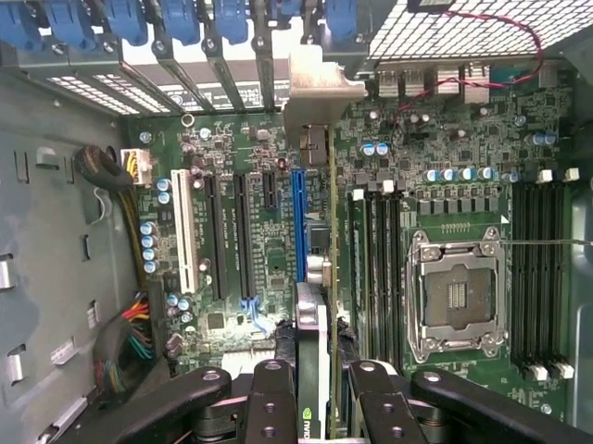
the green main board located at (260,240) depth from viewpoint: 27 cm.
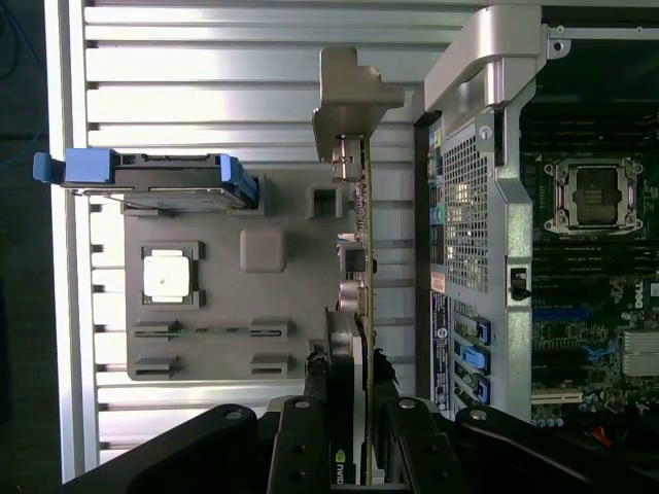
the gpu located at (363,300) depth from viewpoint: 15 cm.
